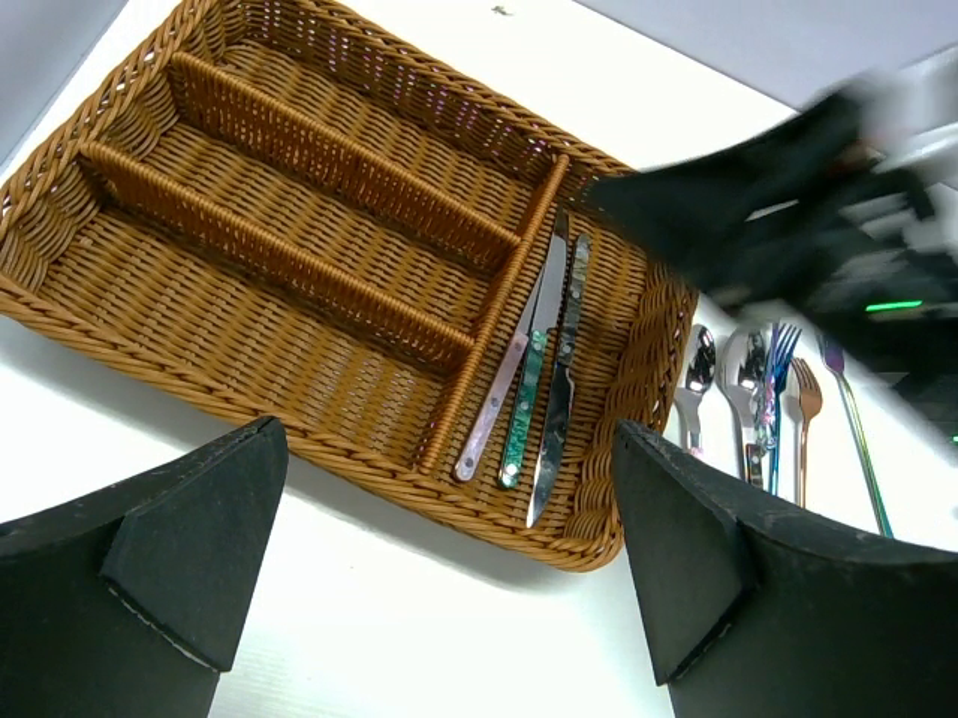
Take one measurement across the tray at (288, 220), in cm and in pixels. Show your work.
True span ≈ 39.7 cm
Edge pixels: (75, 114), (669, 398)
Span in the image = √((669 − 75)² + (398 − 114)²) = 658 px
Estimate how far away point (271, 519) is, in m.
0.141
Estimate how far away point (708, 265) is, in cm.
25.4
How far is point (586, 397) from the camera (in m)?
0.427
